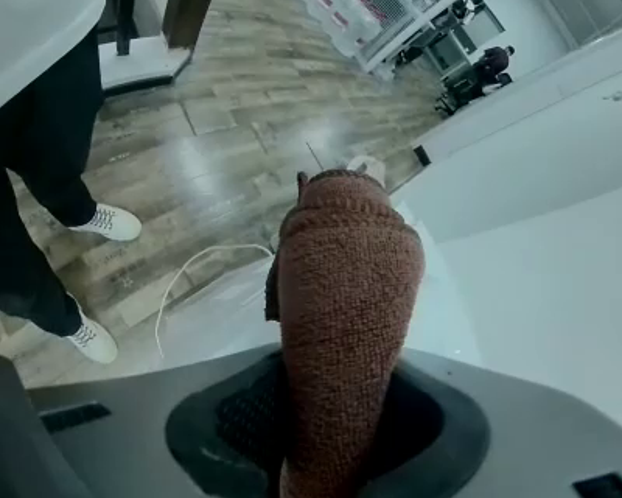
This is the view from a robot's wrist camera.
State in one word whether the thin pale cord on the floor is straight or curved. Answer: Curved
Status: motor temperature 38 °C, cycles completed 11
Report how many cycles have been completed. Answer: 11 cycles have been completed.
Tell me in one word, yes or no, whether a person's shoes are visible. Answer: Yes
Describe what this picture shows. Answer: A gripper holds a bunched-up brown cloth above a wood-look floor, with someone in dark trousers and white shoes standing on the left.
Check which of the point at x=327, y=80 and the brown knitted cloth at x=339, y=310 is farther from the camera. Answer: The point at x=327, y=80.
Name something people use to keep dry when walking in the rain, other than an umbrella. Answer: A raincoat
What's the distance from my viewpoint to the point at x=291, y=95, in centimetres? No need to be exact. Answer: Roughly 133 cm.
Is the point at x=384, y=70 less than 350 cm out from the lens? Answer: Yes.
